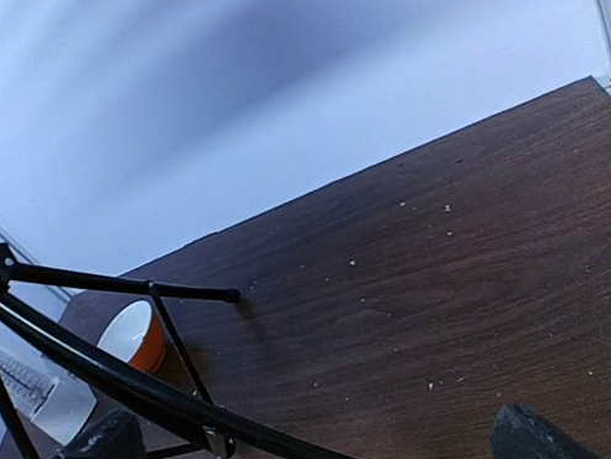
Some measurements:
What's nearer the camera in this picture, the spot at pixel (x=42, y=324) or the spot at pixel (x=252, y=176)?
The spot at pixel (x=42, y=324).
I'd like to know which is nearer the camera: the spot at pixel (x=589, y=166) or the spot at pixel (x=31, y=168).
The spot at pixel (x=589, y=166).
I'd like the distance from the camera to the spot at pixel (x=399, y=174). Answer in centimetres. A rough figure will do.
Approx. 49 centimeters.
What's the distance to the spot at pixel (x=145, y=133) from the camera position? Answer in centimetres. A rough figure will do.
Approx. 57 centimeters.
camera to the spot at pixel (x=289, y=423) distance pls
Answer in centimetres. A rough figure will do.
Approx. 34 centimeters.
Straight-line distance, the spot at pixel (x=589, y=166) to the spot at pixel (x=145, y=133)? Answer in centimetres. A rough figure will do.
Approx. 56 centimeters.
